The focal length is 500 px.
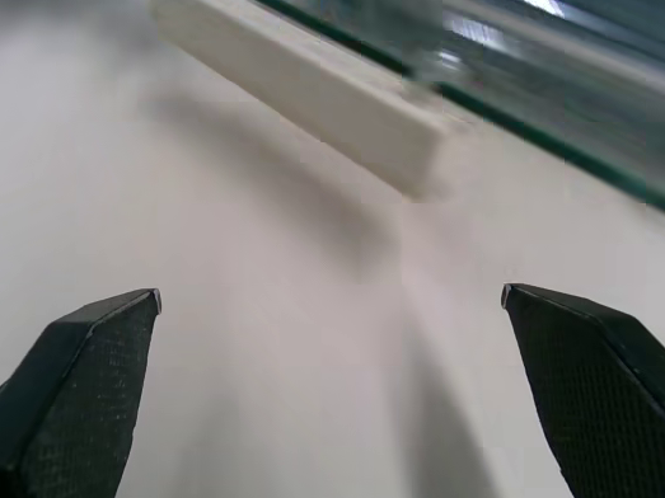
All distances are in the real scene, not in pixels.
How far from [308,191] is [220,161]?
40 mm

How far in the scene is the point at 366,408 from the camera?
128 mm

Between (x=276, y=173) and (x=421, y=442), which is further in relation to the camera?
(x=276, y=173)

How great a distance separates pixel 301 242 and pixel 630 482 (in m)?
0.126

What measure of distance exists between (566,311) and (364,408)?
6.4 centimetres

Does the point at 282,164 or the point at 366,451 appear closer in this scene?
the point at 366,451

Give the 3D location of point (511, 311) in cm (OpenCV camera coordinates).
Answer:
(3.6, 1.3, 10.1)

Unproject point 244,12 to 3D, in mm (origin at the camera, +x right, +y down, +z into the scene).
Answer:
(-31, -83, 176)

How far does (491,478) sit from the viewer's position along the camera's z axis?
11.6 cm

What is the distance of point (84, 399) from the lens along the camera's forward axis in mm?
66

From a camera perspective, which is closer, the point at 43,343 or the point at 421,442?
the point at 43,343

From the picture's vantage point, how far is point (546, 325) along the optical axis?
87 millimetres

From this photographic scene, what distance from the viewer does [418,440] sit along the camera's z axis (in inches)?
4.82

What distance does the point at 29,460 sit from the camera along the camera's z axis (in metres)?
0.054

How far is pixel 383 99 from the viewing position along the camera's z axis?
0.478 ft

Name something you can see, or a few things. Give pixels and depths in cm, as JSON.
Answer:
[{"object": "cream bar handle", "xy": [294, 80], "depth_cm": 16.6}]

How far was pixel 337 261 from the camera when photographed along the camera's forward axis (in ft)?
0.556

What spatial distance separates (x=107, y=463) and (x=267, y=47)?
0.139m
